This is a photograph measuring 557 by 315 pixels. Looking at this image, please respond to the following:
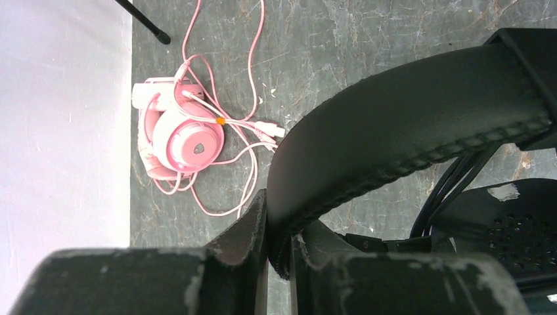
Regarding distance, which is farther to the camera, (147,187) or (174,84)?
(147,187)

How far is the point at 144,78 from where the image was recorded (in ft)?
1.845

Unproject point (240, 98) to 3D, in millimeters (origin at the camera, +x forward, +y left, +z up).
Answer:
(428, 64, 90)

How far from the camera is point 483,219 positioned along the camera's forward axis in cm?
16.3

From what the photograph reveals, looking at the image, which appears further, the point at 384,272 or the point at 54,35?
the point at 54,35

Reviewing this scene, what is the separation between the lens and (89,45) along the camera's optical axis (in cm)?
54.2

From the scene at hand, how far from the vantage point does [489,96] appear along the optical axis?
0.064 m

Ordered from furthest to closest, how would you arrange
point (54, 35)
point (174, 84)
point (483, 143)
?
point (54, 35)
point (174, 84)
point (483, 143)

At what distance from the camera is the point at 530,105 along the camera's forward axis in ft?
0.199

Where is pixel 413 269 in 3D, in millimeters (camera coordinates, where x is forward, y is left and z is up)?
(33, -15, -13)

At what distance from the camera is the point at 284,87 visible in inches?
15.05

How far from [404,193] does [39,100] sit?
0.616m

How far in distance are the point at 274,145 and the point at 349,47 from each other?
0.152 metres

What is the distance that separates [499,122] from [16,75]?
654 millimetres

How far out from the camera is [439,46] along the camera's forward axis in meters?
0.276

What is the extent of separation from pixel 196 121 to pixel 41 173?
1.213ft

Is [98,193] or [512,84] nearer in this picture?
[512,84]

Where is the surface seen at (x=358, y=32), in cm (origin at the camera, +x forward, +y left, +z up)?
(31.9, -8.5, 14.2)

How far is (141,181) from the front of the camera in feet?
2.023

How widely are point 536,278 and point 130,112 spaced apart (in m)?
0.683

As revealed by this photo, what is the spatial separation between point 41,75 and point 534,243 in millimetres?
686

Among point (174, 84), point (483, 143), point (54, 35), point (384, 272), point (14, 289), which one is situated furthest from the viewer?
point (14, 289)

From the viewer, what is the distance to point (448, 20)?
26.9 centimetres
